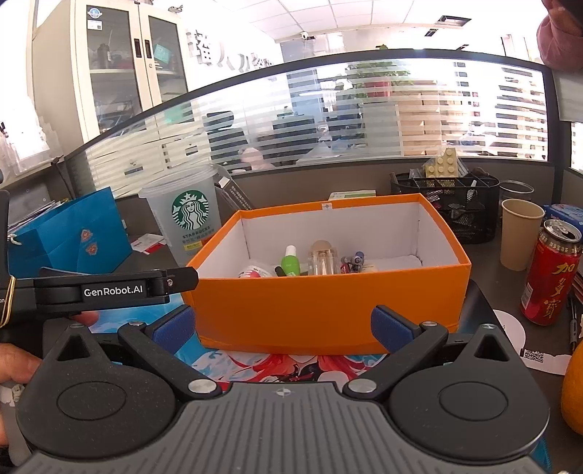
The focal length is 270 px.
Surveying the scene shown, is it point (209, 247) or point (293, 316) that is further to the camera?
point (209, 247)

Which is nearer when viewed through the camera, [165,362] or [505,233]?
[165,362]

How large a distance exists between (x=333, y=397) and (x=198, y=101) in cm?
63.2

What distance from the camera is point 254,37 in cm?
303.7

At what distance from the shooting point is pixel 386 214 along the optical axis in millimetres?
374

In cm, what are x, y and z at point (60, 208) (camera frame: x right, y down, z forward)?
(-65.6, -10.2, 60.9)

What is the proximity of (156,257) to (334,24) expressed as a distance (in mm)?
4609

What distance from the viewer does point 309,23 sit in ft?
10.494

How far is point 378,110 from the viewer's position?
44.7 cm

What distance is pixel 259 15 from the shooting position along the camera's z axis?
8.862ft

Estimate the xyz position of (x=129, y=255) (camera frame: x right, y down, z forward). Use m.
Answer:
(-0.399, 0.033, 0.636)

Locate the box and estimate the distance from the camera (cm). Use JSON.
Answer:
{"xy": [320, 310], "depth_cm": 23.3}

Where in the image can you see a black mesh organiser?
[448,204]

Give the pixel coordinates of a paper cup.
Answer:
(521, 233)

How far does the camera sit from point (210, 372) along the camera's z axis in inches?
10.63

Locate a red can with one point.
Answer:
[552, 274]

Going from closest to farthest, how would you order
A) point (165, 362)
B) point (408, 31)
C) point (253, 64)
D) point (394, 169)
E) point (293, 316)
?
point (165, 362) → point (293, 316) → point (394, 169) → point (253, 64) → point (408, 31)

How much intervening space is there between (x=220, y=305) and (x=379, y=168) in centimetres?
39.7

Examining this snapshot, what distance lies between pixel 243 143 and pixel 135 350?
21.64 inches

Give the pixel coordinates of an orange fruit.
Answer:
(571, 389)

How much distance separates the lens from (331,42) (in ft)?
12.282

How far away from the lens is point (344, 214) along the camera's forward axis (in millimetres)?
389
